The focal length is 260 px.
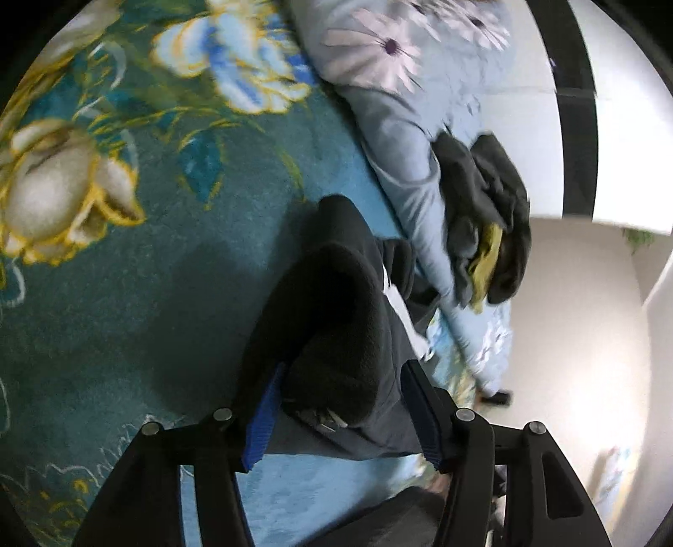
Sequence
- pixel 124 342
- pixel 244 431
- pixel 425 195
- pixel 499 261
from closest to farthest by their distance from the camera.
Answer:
pixel 244 431 → pixel 124 342 → pixel 425 195 → pixel 499 261

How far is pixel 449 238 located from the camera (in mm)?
409

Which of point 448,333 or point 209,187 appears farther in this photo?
point 448,333

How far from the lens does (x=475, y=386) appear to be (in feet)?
3.369

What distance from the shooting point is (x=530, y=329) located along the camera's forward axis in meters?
2.153

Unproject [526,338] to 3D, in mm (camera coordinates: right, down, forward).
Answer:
(1918, 466, 2131)

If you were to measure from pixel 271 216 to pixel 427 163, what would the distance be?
23.7cm

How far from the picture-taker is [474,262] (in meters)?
0.423

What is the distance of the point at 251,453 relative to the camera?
6.6 centimetres

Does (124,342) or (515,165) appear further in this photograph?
(515,165)

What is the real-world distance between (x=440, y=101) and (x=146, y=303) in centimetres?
47.6

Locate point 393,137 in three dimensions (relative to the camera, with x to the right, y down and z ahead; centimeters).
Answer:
(6.3, -18.4, 26.1)

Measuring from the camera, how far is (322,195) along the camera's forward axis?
228 millimetres

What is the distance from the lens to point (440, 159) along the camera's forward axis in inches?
13.33

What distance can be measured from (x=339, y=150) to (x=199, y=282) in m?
0.191

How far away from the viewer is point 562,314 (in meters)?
1.997

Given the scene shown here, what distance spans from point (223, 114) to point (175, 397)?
19.9 centimetres

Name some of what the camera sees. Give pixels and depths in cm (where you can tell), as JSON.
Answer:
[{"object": "rolled quilt", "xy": [403, 139], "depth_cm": 26.4}, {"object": "black garment", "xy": [336, 319]}, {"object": "blanket", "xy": [147, 252], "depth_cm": 11.9}]
